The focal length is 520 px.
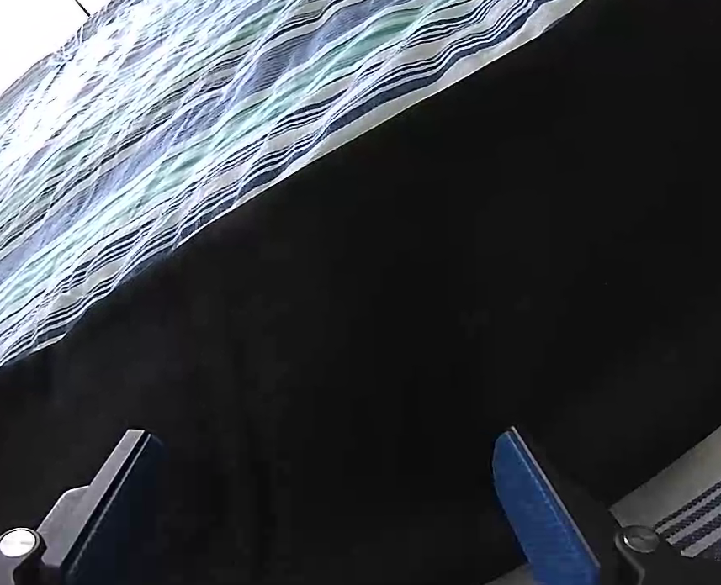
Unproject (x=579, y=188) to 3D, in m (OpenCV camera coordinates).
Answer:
(0.058, -0.027, 0.126)

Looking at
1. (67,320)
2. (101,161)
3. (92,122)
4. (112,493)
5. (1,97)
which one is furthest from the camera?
(1,97)

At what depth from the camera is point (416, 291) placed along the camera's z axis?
0.446ft

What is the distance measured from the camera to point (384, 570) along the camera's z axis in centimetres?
10.2

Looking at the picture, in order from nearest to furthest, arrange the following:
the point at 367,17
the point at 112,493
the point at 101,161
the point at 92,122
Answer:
the point at 112,493 → the point at 367,17 → the point at 101,161 → the point at 92,122

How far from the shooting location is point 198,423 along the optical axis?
147 mm

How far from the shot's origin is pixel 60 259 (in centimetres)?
30.7

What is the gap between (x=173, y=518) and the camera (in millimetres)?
132

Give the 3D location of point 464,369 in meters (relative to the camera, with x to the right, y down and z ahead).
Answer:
(0.024, 0.018, 0.119)

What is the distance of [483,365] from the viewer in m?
0.12

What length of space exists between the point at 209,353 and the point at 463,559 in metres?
0.10

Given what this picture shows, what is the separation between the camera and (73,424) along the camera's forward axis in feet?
0.58

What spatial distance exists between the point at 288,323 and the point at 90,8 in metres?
2.81

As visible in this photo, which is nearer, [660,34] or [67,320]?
[660,34]

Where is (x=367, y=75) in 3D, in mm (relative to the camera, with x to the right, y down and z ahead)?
(4, -102, 231)

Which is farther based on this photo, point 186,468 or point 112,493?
point 186,468

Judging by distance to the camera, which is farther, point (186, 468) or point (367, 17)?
point (367, 17)

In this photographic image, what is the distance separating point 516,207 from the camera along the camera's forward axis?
0.437ft

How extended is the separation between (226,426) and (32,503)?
0.349 ft

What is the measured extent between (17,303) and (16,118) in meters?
0.97

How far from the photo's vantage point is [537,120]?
142mm

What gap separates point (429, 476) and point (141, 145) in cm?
34.7

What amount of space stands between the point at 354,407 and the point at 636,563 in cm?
7.8
